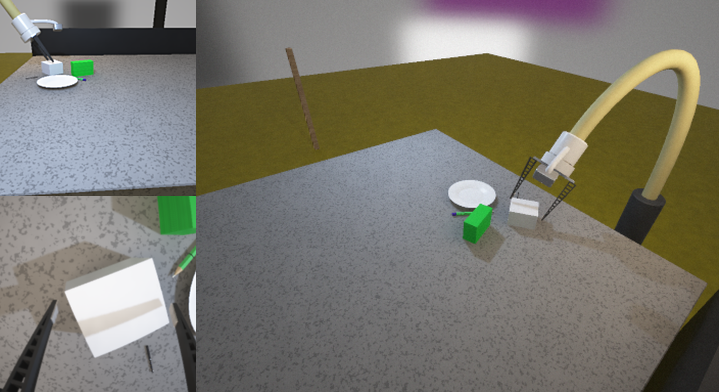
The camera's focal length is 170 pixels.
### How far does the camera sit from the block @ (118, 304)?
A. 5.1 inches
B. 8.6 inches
A. 5.1 inches

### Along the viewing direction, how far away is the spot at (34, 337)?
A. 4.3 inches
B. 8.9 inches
A. 4.3 inches

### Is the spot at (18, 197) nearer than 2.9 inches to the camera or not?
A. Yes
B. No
B. No

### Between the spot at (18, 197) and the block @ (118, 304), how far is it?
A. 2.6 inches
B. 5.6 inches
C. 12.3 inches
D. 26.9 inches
B. 5.6 inches

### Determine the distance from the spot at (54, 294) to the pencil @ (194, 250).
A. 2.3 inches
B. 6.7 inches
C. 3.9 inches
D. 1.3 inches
B. 6.7 inches

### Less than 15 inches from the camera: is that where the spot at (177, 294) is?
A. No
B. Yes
B. Yes

